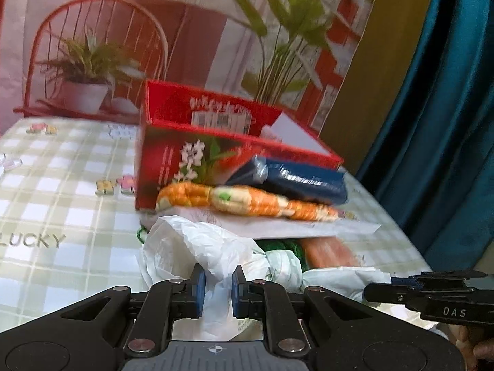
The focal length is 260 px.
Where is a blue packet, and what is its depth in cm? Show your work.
Location: (303, 180)
Edges: (284, 196), (291, 161)
Apparent span = sqrt((291 - 284)^2 + (196 - 161)^2) = 36 px
Real span: about 3.7 cm
Distance = focal length * real span / apparent span = 260 * 3.7 / 36 = 26.7 cm
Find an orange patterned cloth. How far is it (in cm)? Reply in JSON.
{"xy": [248, 200], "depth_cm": 22.5}
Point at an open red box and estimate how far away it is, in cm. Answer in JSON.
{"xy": [186, 155], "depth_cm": 30.4}
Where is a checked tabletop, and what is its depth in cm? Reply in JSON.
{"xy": [50, 200], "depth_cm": 30.0}
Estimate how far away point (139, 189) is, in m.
0.319
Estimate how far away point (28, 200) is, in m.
0.284
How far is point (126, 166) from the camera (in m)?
0.415
